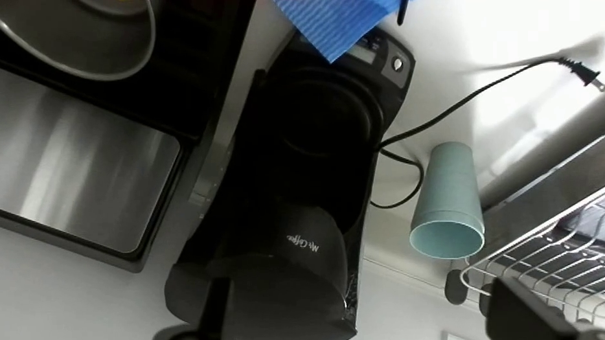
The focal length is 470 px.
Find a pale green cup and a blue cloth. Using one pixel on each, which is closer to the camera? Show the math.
Pale green cup: pixel (447, 188), depth ≈ 59.7 cm
Blue cloth: pixel (337, 22), depth ≈ 51.1 cm
Comparison: 51.1 < 59.7
Answer: blue cloth
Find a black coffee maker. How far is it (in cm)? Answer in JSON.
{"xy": [282, 259], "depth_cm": 42.7}
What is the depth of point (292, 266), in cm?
43.1
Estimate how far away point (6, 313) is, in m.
0.582
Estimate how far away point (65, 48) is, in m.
0.525
